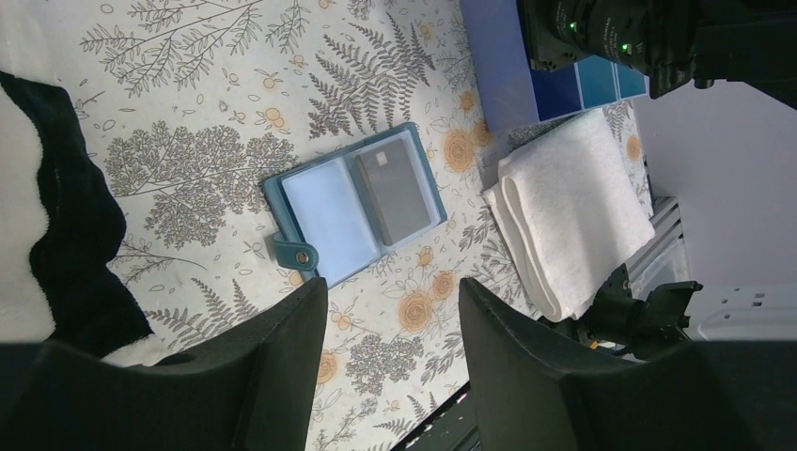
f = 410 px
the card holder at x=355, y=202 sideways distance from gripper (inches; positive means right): -1.4
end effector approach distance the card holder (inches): 6.4
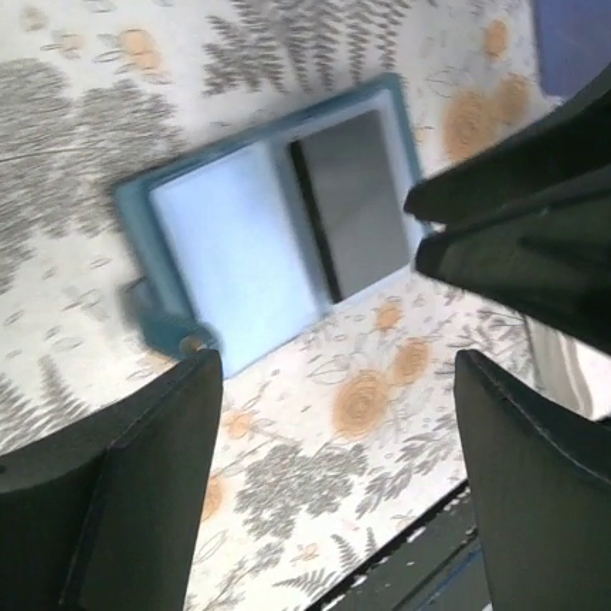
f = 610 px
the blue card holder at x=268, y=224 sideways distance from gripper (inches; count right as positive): -1.4
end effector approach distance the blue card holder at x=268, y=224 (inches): 4.6
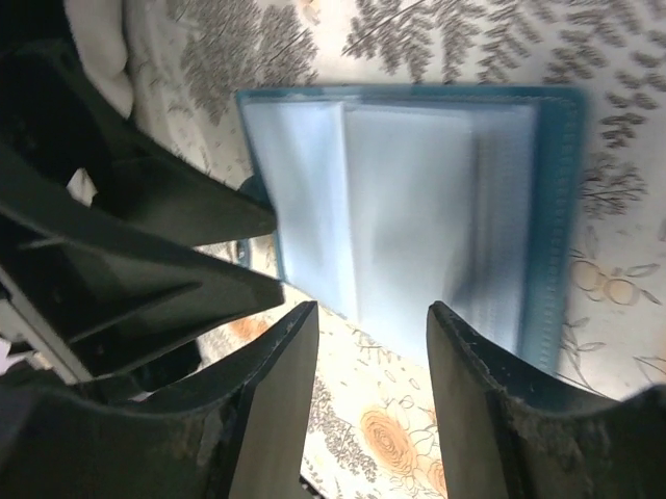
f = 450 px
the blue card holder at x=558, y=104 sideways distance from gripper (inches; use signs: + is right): 2.0
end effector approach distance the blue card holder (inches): 1.1
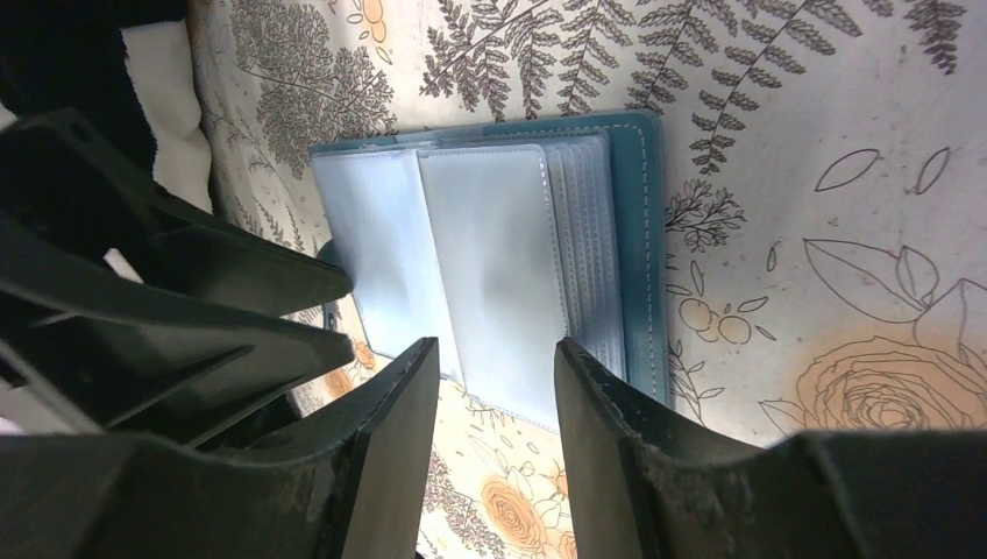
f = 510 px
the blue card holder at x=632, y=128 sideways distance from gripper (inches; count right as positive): 1.4
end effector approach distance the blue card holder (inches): 1.2
